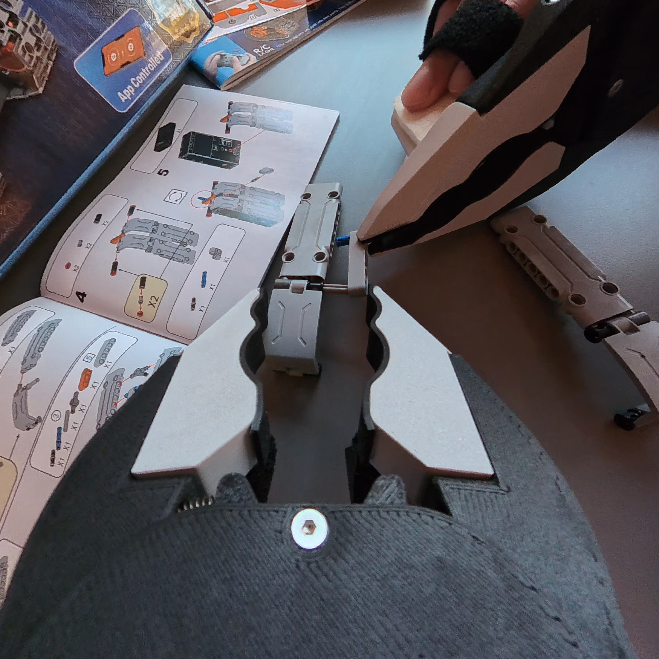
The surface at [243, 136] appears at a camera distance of 200 mm.
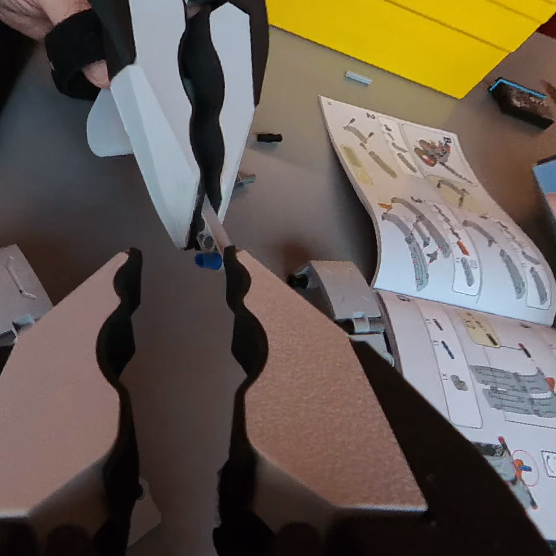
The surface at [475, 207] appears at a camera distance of 339 mm.
